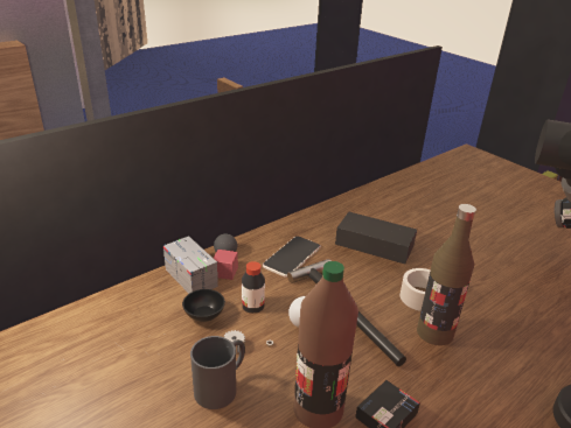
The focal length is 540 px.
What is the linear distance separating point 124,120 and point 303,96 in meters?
0.554

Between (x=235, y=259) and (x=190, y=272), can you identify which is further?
(x=235, y=259)

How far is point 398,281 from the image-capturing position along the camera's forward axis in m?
1.249

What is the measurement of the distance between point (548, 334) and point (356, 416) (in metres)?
0.484

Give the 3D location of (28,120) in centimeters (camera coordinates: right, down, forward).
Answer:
(-107.3, -39.0, 227.9)

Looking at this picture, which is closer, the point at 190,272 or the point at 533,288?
the point at 190,272

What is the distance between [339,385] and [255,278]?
12.74 inches

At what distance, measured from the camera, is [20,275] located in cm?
124.9

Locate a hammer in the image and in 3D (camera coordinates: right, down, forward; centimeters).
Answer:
(362, 320), at (15.8, 21.8, 109.6)

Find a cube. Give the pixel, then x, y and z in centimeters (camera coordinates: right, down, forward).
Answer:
(227,264), at (-13.2, 11.3, 121.0)

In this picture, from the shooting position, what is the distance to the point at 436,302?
1028 mm

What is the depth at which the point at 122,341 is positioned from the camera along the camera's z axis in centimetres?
105.6

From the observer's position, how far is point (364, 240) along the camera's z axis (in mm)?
1326

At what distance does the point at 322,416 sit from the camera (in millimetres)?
879

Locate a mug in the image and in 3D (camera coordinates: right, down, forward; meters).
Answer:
(215, 380), at (-0.117, 0.278, 0.887)

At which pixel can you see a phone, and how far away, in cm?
[291, 255], 130.7 cm

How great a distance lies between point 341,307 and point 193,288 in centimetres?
47.9

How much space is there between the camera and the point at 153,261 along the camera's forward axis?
58.59 inches

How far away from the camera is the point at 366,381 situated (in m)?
0.988

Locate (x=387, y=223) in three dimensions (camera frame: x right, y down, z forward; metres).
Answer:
(0.259, 0.024, 1.369)
